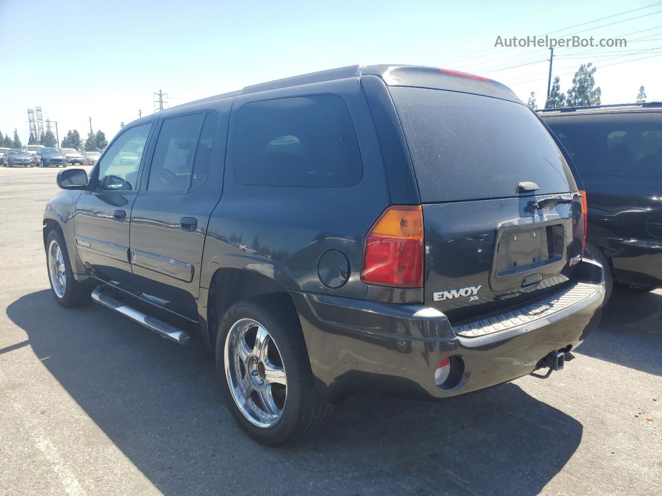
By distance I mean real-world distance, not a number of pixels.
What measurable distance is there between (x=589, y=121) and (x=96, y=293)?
4945 mm

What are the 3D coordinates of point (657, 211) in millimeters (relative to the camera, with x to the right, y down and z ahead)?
(2746, -307, 4414)

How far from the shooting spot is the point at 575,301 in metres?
2.89

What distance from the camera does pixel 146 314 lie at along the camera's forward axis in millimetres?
4082

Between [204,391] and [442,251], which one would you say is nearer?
[442,251]

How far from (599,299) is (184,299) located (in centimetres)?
258

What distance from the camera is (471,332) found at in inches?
93.0

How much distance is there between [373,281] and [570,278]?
5.08 feet

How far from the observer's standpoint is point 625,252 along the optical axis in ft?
15.1

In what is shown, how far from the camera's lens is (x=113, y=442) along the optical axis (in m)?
2.96

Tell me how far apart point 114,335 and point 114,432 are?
1789 mm

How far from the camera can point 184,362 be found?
4113mm

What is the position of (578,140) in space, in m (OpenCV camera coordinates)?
(2.43, -1.05, 5.14)

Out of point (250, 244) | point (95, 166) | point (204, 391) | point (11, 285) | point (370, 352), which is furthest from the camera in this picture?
point (11, 285)

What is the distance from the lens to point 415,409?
10.9 feet

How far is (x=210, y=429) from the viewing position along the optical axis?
312 centimetres

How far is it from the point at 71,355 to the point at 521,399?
11.2 feet

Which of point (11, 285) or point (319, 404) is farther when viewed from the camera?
point (11, 285)

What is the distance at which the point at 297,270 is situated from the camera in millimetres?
2568

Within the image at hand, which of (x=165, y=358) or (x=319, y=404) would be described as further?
(x=165, y=358)

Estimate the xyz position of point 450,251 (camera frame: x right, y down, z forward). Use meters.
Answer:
(0.54, 0.02, 2.37)

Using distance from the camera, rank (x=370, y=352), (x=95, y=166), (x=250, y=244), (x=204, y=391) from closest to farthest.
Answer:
(x=370, y=352) < (x=250, y=244) < (x=204, y=391) < (x=95, y=166)

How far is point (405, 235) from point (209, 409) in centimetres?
188
